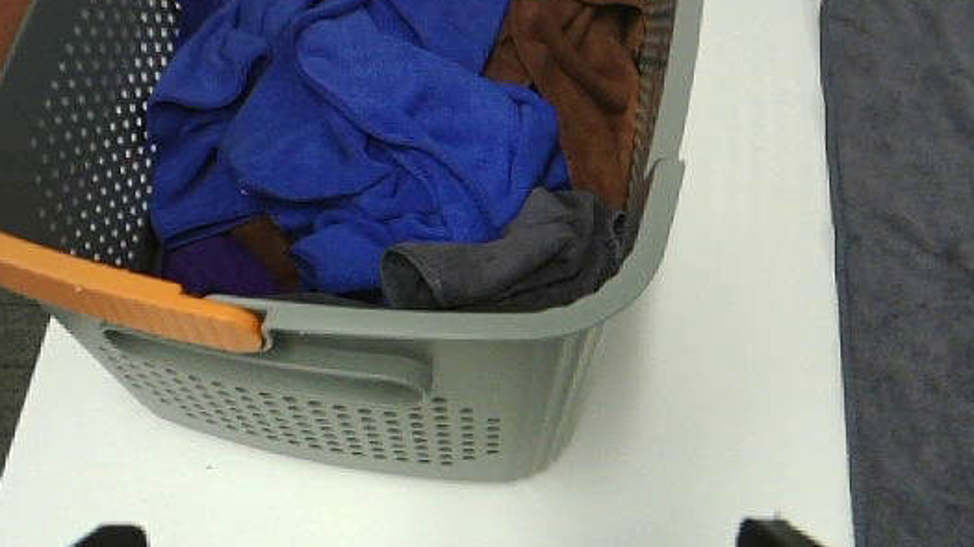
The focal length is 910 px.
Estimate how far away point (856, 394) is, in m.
0.47
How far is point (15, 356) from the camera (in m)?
1.23
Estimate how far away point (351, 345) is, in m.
0.31
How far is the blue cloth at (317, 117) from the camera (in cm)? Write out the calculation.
Physical size ≈ 20.8 cm
Edges: (149, 117), (555, 117)
Size in pixels = 555 - 149 = 406 px
Depth = focal length · physical size / size in pixels = 910 · 20.8 / 406 = 46.6 cm
